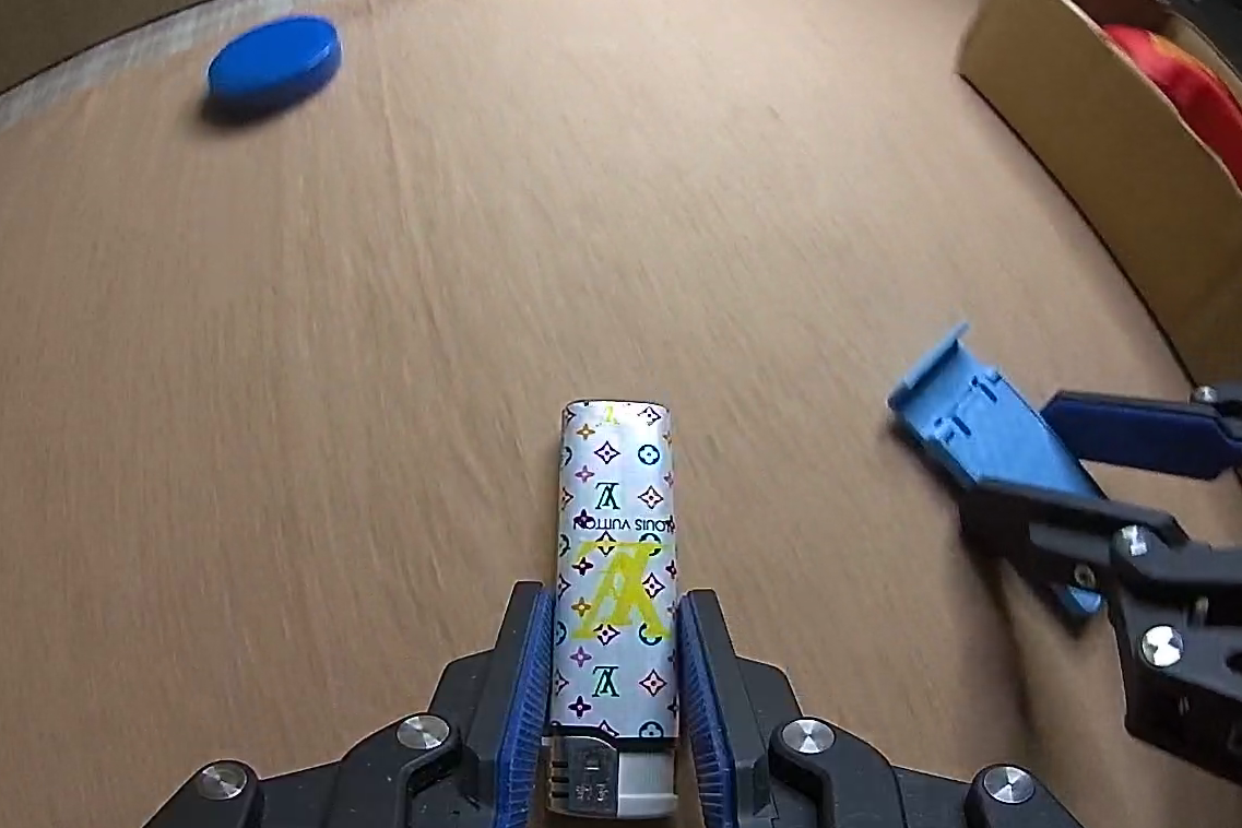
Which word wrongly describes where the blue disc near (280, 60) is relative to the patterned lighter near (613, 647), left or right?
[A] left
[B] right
B
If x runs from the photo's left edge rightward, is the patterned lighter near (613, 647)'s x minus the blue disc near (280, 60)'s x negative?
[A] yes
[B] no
B
